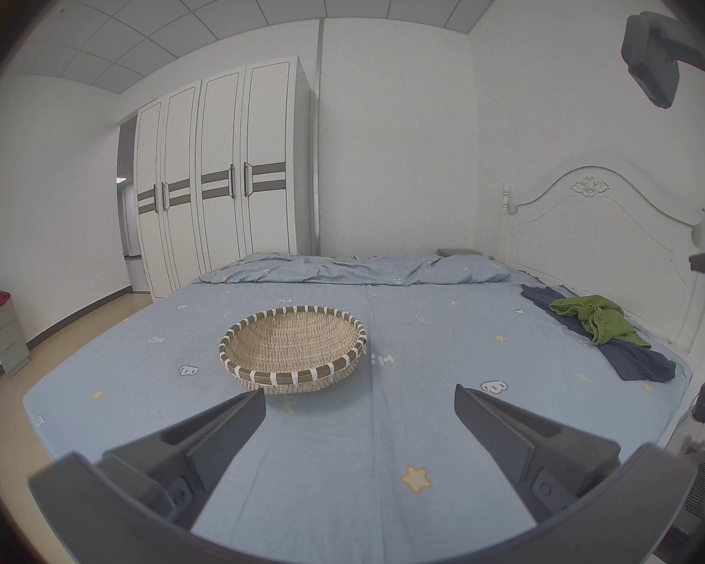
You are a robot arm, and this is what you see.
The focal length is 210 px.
Camera distance of pixel (489,285)?
Its depth is about 2.9 ft.
Camera distance of pixel (230,227)?
Its depth is about 4.5 ft.
Camera distance of pixel (181,283)?
Its depth is about 4.9 ft.
